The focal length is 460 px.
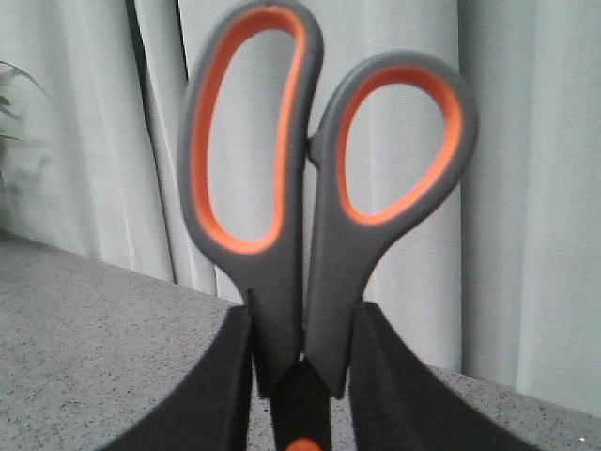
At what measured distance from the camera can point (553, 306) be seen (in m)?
0.326

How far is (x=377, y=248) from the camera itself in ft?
0.337

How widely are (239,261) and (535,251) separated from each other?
0.276 meters

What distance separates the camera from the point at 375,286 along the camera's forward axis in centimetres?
39.6

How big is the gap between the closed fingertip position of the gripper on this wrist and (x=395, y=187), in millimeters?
252

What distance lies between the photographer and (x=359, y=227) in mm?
102

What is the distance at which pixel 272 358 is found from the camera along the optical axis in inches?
4.15

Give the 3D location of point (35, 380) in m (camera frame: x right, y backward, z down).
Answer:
(-0.221, -0.382, 0.135)

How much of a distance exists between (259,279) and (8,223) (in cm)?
77.6

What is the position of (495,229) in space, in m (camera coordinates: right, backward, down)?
(0.145, -0.350, 0.010)

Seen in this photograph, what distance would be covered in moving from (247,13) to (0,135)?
0.678 m

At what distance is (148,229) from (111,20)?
22.8cm

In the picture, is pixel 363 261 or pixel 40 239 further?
pixel 40 239

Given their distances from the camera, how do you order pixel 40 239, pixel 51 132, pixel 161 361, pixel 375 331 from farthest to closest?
pixel 40 239 > pixel 51 132 > pixel 161 361 > pixel 375 331

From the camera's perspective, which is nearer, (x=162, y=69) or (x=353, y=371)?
(x=353, y=371)

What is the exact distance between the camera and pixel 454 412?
6.8 centimetres

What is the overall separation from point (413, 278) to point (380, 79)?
0.294 m

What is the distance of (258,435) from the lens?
31.7cm

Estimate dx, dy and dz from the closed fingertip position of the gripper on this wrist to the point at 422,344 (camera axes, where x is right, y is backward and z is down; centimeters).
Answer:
(9.9, -27.3, 7.7)

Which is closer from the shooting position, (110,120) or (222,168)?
(222,168)

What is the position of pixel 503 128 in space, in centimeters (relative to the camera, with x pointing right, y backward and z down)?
(14.2, -33.0, -6.2)

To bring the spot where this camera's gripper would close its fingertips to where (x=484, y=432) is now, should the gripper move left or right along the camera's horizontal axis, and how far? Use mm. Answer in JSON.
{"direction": "right", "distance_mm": 24}

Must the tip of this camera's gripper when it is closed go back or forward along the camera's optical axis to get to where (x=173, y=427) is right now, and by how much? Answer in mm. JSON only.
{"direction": "back", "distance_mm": 51}

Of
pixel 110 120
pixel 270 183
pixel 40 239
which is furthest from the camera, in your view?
pixel 40 239

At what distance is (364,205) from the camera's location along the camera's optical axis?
38.3 centimetres

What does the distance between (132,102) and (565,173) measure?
0.419 m

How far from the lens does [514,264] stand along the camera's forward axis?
33.9cm
